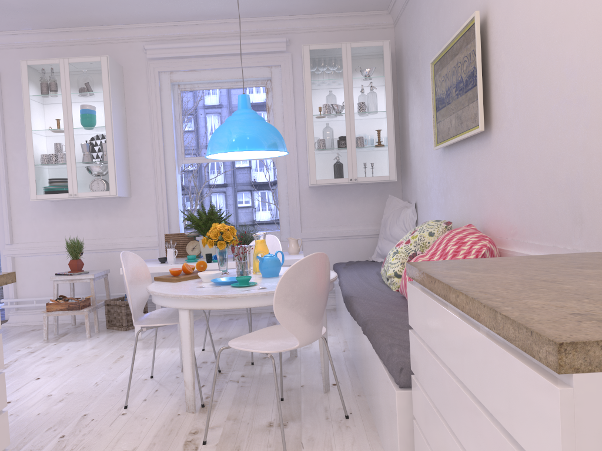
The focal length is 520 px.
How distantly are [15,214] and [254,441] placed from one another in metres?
4.11

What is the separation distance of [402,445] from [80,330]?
3.91 meters

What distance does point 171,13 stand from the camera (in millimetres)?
4923

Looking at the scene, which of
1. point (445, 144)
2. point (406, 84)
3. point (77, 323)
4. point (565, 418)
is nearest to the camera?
point (565, 418)

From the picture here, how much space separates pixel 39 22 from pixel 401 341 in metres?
4.72

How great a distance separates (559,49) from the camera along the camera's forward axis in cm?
203

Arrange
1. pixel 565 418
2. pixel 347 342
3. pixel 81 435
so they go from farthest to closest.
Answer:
pixel 347 342 > pixel 81 435 > pixel 565 418

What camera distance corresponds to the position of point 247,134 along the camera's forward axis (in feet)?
10.7

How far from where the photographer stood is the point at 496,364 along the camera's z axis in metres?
0.96

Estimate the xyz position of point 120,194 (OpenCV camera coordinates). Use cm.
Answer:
(-172, -29, 495)

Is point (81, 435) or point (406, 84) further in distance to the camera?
point (406, 84)

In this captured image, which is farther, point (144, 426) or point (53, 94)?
point (53, 94)

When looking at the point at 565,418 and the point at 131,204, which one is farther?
the point at 131,204

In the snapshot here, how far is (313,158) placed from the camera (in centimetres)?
487

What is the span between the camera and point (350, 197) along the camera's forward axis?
5.28 m

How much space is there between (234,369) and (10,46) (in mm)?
4080

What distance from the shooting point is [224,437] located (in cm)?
241

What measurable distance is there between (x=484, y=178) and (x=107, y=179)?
3437 mm

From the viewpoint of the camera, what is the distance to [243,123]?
3.32 meters

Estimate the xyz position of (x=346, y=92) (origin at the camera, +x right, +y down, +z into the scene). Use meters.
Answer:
(0.42, -1.24, 4.85)

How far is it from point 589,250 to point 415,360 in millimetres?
789

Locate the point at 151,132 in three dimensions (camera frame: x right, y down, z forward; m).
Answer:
(-1.50, -0.93, 5.23)

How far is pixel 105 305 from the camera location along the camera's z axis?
4870mm
